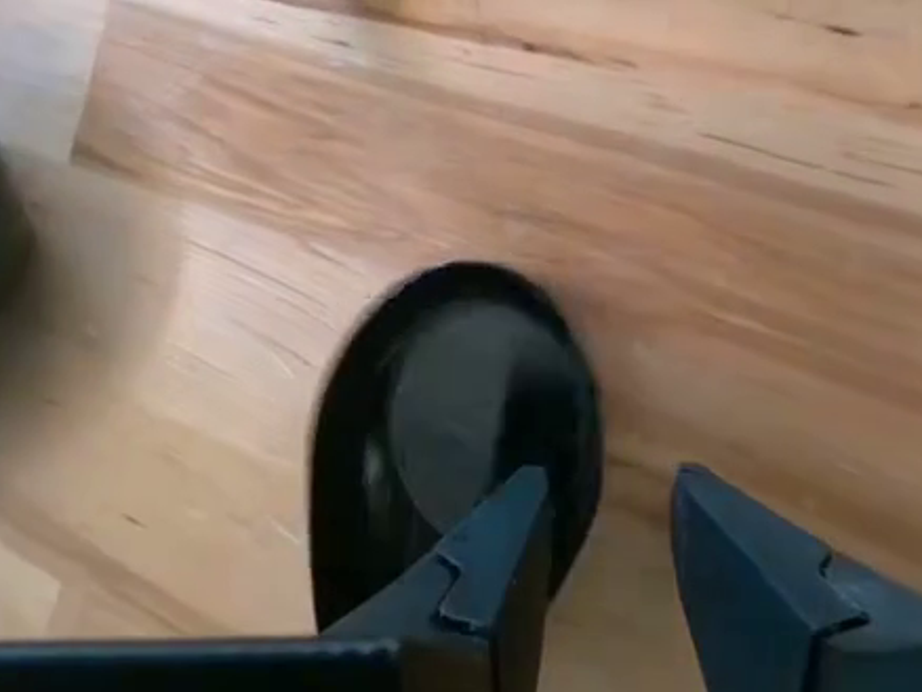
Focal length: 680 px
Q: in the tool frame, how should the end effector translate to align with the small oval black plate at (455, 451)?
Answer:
Approximately 2.7 cm left and 0.1 cm up.
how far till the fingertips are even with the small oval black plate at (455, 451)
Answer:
1.2 cm.
